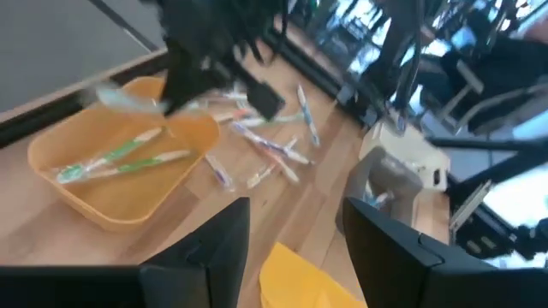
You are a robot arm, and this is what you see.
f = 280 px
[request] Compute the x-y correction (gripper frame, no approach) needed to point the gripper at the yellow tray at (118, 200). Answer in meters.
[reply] Shift 0.219 meters to the left and 0.124 meters down.
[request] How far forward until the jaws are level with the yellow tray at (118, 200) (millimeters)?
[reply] Close to 225 millimeters.
